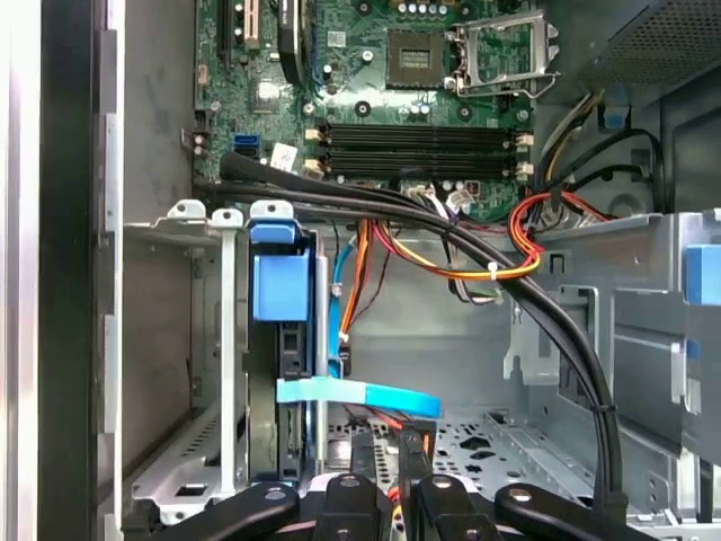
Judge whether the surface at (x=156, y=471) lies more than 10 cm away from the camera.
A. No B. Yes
B
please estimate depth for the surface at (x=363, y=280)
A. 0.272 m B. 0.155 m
A
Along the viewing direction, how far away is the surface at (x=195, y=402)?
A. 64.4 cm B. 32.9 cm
B
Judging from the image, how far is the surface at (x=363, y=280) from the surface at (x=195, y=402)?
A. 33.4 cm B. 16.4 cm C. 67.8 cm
B
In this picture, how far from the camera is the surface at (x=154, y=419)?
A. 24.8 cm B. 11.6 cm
A
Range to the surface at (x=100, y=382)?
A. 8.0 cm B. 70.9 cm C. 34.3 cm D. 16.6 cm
D
